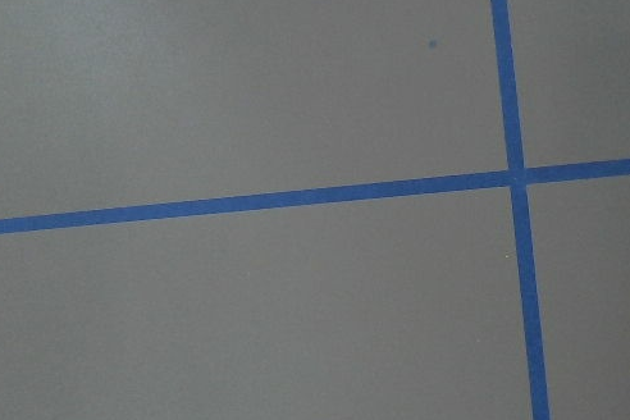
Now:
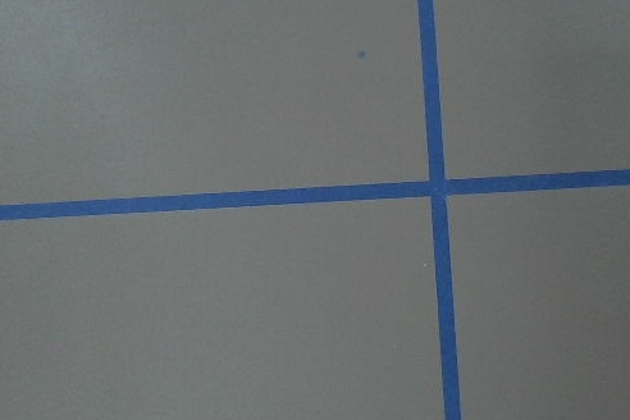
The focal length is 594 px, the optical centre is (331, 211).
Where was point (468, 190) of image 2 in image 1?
[548, 178]
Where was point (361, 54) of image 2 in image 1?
[432, 44]
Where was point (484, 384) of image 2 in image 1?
[573, 377]
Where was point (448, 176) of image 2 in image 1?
[528, 164]
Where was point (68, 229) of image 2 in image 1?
[146, 232]
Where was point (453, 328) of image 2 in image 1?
[538, 320]
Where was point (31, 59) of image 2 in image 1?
[102, 66]
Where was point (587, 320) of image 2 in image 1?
out of view
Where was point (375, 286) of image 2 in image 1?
[456, 279]
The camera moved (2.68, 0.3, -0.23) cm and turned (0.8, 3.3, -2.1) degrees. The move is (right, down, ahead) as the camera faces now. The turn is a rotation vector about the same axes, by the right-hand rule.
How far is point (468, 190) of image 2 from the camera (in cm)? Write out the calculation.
Match in image 1: (548, 178)
Lens distortion: small
Corrected for the turn = (548, 178) rotated by (-0.8, -3.3, 2.1) degrees = (511, 194)
Shift in x = 511 - 468 = 43 px
Pixels from centre = 511 - 331 = 180 px
Depth = (focal length · move right - pixels from centre · move ahead) / shift = (594 · 2.68 - 180 · (-0.23)) / 43 = (1591.92 - (-41.4)) / 43 = 1633.32 / 43 = 38.0 cm
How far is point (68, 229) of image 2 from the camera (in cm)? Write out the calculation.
Match in image 1: (146, 232)
Lens distortion: small
Corrected for the turn = (146, 232) rotated by (-0.8, -3.3, 2.1) degrees = (107, 233)
Shift in x = 107 - 68 = 39 px
Pixels from centre = 107 - 331 = -224 px
Depth = (focal length · move right - pixels from centre · move ahead) / shift = (594 · 2.68 - (-224) · (-0.23)) / 39 = (1591.92 - 51.52) / 39 = 1540.4 / 39 = 39.5 cm
